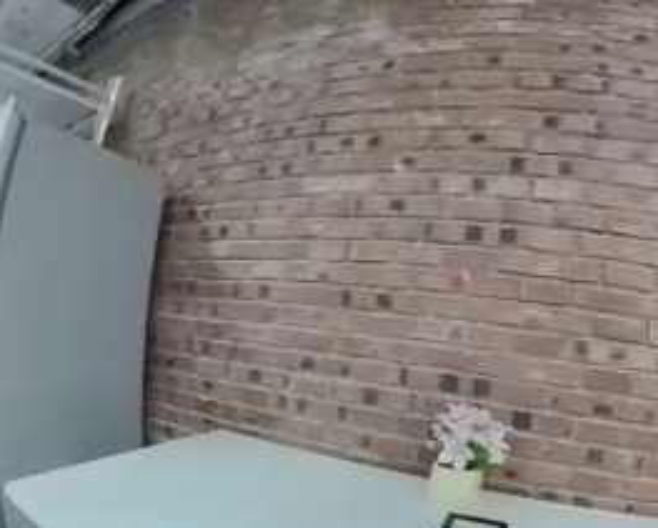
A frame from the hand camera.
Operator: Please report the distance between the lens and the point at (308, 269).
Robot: 40.3 in.
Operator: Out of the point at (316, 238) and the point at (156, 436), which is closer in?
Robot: The point at (316, 238).
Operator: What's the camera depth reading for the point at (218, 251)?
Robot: 47.2 in.
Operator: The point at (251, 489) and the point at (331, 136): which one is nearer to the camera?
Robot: The point at (251, 489).
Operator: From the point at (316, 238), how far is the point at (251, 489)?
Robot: 24.6 in.
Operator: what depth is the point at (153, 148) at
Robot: 58.7 in.
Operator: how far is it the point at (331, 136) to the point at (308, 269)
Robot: 14.4 in.
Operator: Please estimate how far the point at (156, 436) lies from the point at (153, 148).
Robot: 40.3 in.
